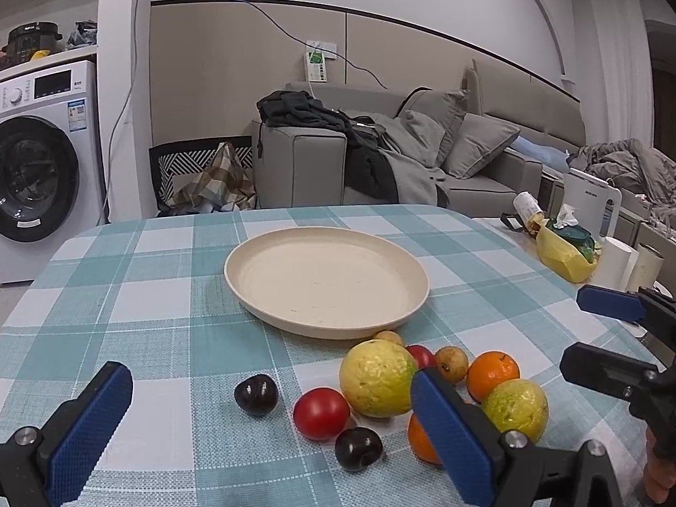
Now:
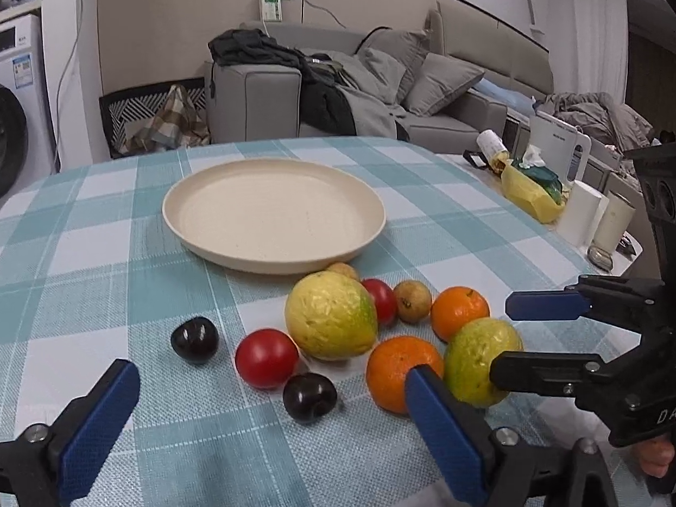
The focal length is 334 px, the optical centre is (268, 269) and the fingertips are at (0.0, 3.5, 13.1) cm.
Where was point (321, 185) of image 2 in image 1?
[370, 255]
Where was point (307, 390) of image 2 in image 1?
[356, 442]
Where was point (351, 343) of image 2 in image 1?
[398, 402]
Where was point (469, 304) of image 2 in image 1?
[501, 367]
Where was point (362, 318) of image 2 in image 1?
[409, 381]
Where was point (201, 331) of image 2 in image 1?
[263, 387]
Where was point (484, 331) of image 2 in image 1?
[514, 391]
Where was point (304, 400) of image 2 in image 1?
[354, 451]
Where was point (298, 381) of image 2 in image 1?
[349, 434]
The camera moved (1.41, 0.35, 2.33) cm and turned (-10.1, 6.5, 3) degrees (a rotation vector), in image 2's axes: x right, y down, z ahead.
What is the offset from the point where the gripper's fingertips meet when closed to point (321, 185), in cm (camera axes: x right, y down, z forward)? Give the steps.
Match in image 1: (370, 255)
Lens distortion: small
With the camera's turn undone = (370, 255) rotated by (10.1, -6.5, -3) degrees = (329, 192)
Parallax in x = 329 - 321 = 8 px, too small to triangulate
Estimated depth ≈ 34.3 cm
Right of the camera ≈ 5.6 cm
Down from the camera ≈ -8.9 cm
From the fingertips = (right, down, depth) - fingertips = (5.6, -8.9, 34.3) - (0.0, 3.5, 13.1) = (5.6, -12.4, 21.2) cm
Between the fingers? no
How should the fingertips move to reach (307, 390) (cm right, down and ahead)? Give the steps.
Match in image 1: (356, 442)
Lens distortion: too large to triangulate
Estimated depth ≈ 14.6 cm
Right of the camera ≈ 1.8 cm
Down from the camera ≈ 5.6 cm
From the fingertips = (right, down, depth) - fingertips = (1.8, 5.6, 14.6) - (0.0, 3.5, 13.1) = (1.8, 2.1, 1.5) cm
Between the fingers? no
